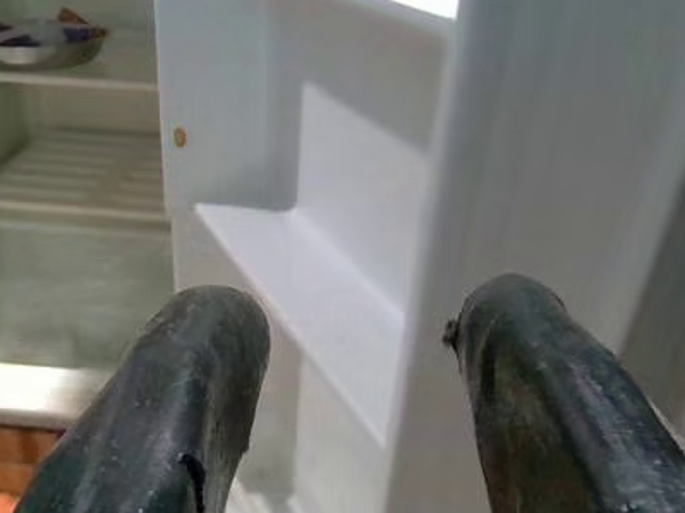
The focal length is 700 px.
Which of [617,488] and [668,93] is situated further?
[668,93]

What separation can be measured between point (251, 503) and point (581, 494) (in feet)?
1.907

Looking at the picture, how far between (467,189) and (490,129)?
0.018 meters

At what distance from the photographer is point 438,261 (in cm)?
21.5

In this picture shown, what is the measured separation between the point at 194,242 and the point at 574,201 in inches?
14.21

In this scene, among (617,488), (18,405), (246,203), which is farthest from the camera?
(18,405)

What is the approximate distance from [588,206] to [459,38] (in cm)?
7.1

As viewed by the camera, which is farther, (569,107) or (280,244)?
(280,244)

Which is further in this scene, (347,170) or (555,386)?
(347,170)

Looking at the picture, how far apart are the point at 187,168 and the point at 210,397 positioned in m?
0.455

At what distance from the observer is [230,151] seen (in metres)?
0.498

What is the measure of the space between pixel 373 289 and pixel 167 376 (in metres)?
0.360

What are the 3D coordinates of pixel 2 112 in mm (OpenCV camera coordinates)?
(-441, -187, 867)

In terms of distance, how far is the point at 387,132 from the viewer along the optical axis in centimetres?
40.2

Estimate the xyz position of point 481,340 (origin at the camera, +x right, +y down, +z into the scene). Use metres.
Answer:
(0.019, 0.011, 0.093)

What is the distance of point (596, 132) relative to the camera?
208 mm

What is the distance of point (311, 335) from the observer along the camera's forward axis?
1.295 feet

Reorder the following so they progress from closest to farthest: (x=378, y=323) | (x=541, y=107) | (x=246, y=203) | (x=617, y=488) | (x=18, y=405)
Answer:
(x=617, y=488) < (x=541, y=107) < (x=378, y=323) < (x=246, y=203) < (x=18, y=405)

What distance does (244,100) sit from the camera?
0.480 meters

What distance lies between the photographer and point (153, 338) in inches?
3.06

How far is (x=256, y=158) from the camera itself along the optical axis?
50.0 cm

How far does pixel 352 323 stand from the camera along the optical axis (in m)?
0.403

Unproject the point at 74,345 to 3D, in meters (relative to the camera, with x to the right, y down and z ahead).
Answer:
(-0.343, 0.114, 0.857)
